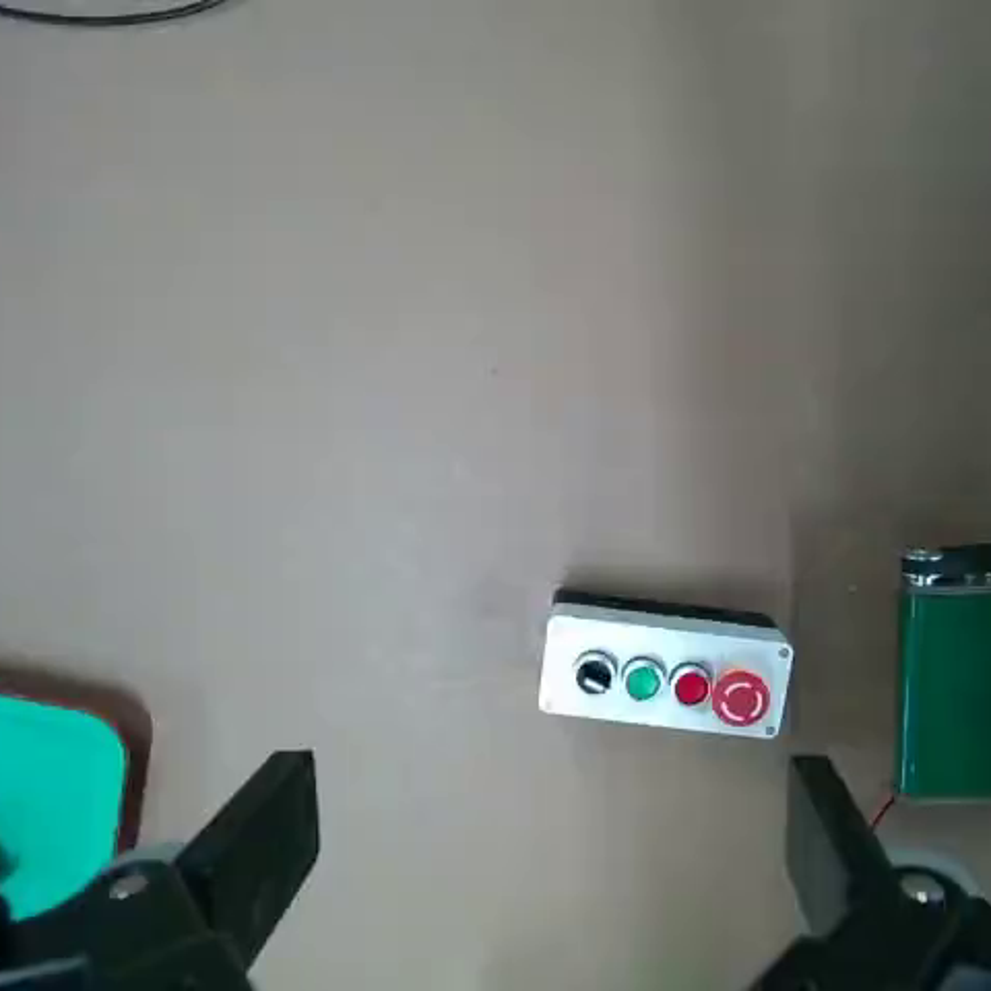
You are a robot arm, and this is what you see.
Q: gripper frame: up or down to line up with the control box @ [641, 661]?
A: down
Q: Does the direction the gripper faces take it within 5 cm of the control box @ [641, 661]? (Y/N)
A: N
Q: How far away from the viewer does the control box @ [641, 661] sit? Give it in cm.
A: about 54.6 cm
